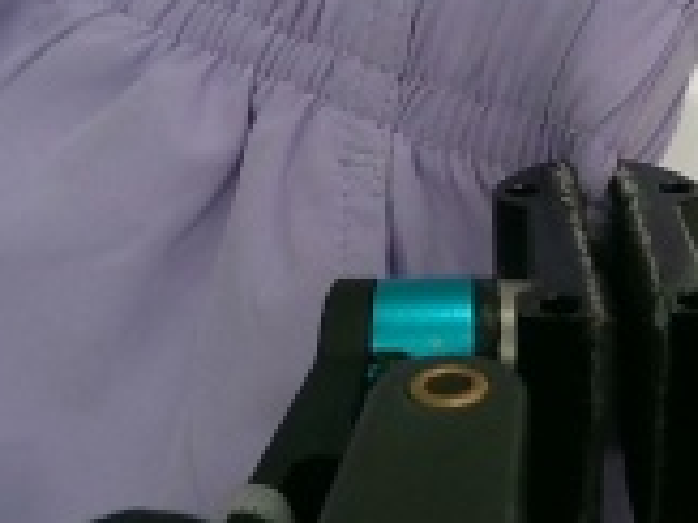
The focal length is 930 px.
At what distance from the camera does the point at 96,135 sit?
0.542 ft

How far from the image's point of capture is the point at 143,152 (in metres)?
0.161

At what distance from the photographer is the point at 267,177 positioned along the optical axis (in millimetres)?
151

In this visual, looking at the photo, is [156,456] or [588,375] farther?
[156,456]

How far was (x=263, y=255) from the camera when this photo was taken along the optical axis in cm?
14.3

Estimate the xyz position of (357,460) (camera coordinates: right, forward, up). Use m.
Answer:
(0.001, 0.069, -0.015)

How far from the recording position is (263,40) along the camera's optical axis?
0.547ft

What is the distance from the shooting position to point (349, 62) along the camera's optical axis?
15.7 centimetres

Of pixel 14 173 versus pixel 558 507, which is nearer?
pixel 558 507

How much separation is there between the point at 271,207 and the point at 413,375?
7.4 centimetres

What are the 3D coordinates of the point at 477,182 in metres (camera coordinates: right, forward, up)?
(0.020, 0.143, 0.012)

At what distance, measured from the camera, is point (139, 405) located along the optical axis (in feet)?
0.453

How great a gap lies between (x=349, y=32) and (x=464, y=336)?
0.083 m

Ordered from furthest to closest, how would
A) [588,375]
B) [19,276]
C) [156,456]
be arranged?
1. [19,276]
2. [156,456]
3. [588,375]

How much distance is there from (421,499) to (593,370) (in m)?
0.027

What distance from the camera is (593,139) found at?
0.130 m

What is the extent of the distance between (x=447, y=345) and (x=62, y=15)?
4.77 inches

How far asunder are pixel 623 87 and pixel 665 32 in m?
0.010

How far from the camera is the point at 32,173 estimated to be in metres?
0.163

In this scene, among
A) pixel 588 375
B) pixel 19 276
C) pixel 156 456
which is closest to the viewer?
pixel 588 375

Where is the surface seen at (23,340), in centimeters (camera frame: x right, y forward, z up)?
(-4.7, 14.7, -1.2)

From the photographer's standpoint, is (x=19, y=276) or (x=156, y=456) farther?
(x=19, y=276)

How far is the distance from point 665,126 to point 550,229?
1.96 inches
